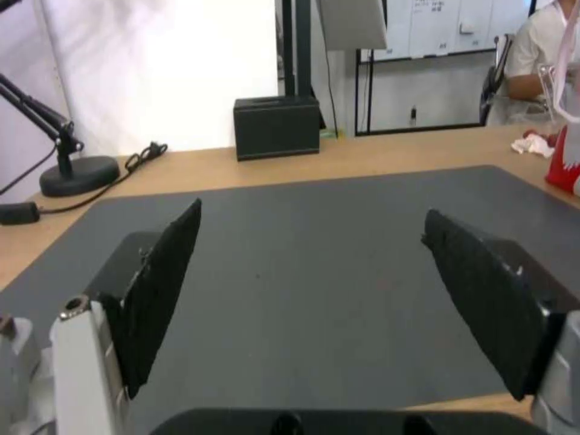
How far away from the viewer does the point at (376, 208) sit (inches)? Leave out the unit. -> 18.6
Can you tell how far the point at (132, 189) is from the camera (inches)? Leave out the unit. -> 23.6
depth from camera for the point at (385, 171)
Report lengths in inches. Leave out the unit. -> 23.6
